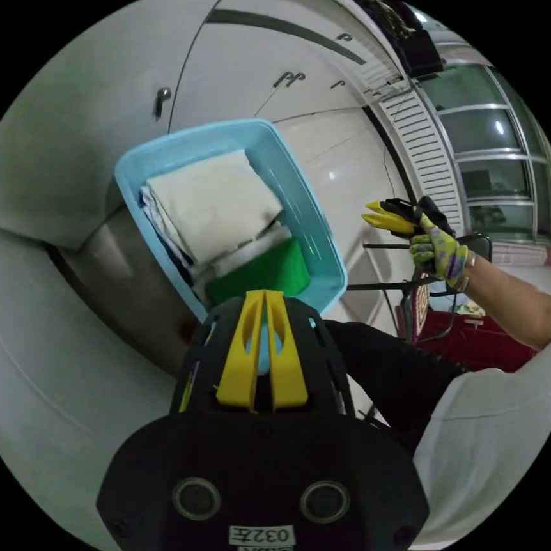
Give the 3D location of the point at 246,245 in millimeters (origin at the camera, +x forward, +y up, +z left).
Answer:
(500, 86, 81)

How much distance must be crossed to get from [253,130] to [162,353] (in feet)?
2.597

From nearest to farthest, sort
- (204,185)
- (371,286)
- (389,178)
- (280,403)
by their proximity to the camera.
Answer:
1. (280,403)
2. (204,185)
3. (371,286)
4. (389,178)

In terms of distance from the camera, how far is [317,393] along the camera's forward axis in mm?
59

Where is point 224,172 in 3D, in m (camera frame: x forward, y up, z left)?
(0.451, 0.290, 0.140)

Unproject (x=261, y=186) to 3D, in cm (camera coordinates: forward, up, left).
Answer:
(51.0, 26.6, 4.2)

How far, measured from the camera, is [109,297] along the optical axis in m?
0.465

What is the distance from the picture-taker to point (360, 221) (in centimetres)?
115.2

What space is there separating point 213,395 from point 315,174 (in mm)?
1116

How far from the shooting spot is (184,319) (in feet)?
2.003

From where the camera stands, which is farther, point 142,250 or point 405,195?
point 405,195

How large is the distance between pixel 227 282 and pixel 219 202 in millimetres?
214

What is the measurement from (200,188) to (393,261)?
5.223ft

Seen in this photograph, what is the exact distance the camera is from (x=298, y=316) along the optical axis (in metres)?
0.098

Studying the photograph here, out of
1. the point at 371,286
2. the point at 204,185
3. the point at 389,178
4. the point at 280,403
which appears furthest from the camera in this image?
the point at 389,178

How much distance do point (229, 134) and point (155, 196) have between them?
246mm

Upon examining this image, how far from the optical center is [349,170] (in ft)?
3.683

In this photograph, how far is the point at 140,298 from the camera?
1.736 ft

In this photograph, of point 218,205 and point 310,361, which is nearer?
point 310,361

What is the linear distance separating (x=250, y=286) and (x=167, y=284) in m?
0.331

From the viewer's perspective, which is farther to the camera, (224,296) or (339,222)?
(339,222)

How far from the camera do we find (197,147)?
1.198 ft

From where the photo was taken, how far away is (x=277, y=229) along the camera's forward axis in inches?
21.53
